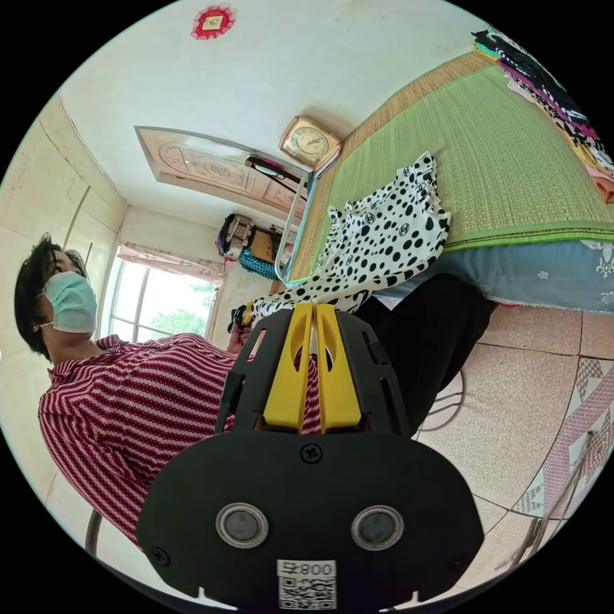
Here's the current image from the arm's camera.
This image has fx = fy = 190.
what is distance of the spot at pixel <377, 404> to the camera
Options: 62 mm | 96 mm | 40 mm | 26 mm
62 mm
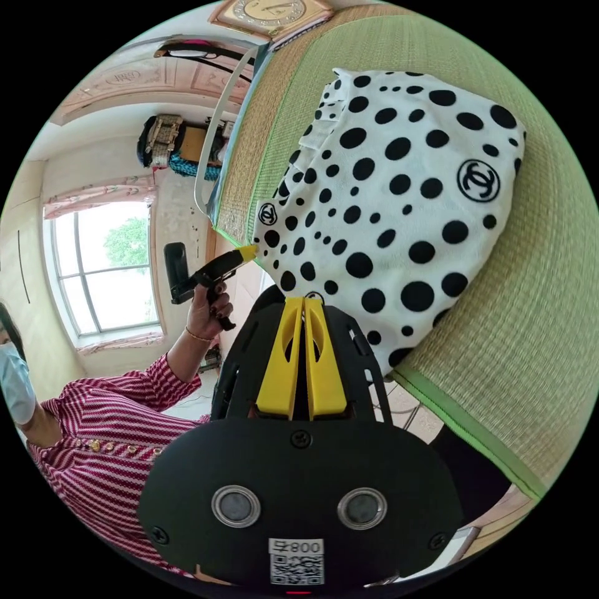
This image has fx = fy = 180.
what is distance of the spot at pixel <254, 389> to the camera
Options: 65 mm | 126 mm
65 mm
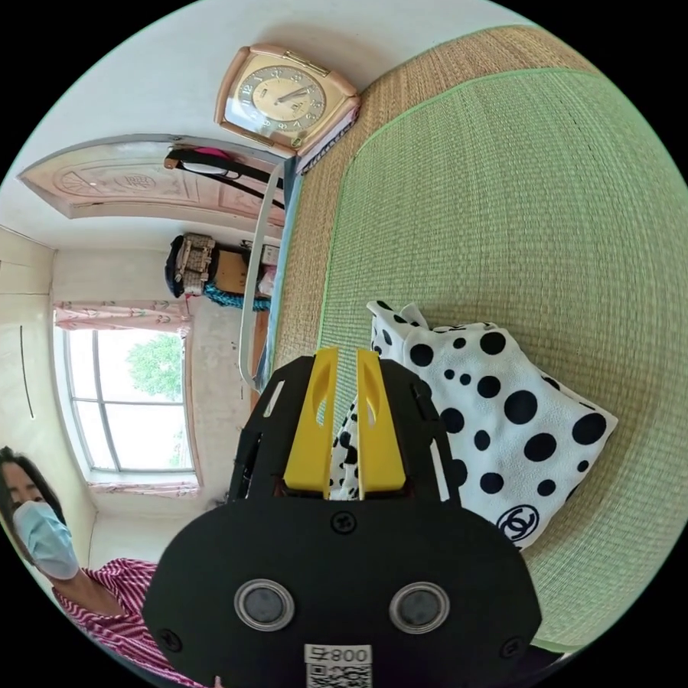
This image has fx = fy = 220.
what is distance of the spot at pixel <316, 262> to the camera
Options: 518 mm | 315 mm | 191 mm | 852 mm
518 mm
